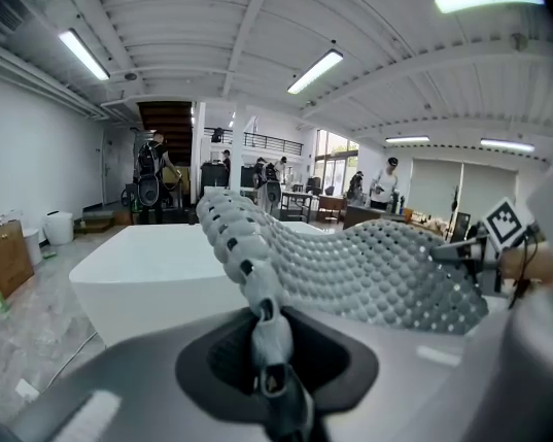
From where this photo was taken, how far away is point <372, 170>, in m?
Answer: 5.05
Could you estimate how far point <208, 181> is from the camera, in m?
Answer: 3.09
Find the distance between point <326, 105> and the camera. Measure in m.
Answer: 2.61
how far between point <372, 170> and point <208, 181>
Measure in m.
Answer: 5.37
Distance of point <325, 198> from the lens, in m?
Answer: 4.01
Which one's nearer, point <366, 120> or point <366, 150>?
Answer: point <366, 120>
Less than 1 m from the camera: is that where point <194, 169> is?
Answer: nope
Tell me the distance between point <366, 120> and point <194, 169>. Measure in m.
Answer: 4.19
